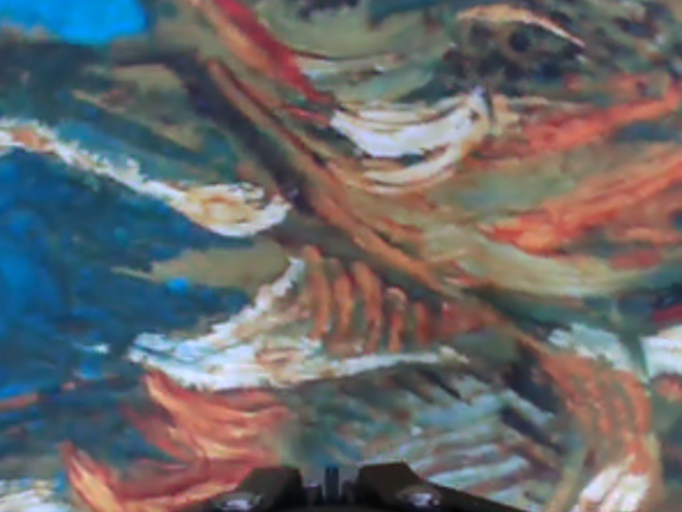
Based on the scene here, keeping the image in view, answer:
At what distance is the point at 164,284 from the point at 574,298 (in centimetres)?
11.7

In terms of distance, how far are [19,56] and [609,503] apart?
209 millimetres

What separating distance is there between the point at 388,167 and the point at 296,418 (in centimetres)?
7.6

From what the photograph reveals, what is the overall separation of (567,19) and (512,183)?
48mm

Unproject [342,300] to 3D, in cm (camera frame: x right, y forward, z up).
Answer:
(0.0, 29.3, -1.3)

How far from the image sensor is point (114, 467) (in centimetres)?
29.2

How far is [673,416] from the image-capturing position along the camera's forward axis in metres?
0.309

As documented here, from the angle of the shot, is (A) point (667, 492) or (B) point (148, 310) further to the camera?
(A) point (667, 492)

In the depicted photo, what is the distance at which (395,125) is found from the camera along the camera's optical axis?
0.929 feet

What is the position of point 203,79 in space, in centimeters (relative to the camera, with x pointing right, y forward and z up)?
(-3.7, 27.9, 4.8)

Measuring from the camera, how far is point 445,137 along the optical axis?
287mm

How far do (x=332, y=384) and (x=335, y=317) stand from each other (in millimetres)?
19

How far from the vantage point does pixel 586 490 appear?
0.309 meters

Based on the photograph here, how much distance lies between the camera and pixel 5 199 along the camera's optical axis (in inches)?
10.95

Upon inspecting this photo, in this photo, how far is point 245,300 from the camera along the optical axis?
0.953ft

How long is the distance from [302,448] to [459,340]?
0.054m

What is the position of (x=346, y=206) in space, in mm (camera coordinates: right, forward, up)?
(2, 289, 14)

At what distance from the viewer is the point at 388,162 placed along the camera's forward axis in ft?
0.937

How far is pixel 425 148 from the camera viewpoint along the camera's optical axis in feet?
0.938

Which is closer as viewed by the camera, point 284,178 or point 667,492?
point 284,178
